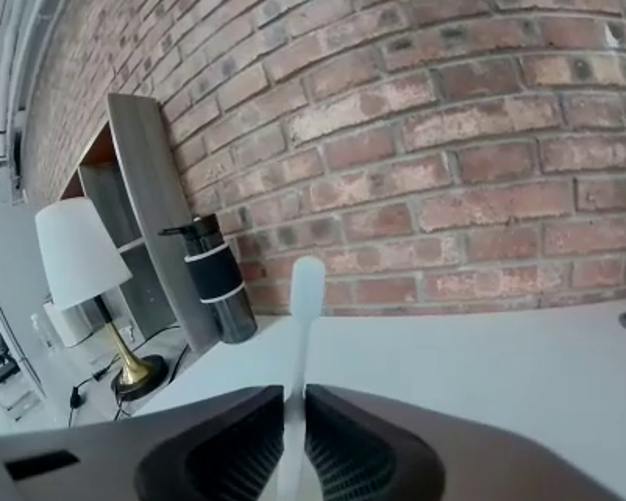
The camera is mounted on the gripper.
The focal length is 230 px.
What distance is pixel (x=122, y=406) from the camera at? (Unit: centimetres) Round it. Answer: Roughly 30 centimetres.
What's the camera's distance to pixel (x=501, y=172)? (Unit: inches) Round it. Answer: Maybe 11 inches.
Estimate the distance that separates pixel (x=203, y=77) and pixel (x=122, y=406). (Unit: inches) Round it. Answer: About 26 inches.
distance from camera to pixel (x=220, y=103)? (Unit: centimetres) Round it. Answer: Looks like 41 centimetres.
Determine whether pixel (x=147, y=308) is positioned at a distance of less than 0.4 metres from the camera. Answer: no
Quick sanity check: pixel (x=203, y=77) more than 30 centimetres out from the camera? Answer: yes
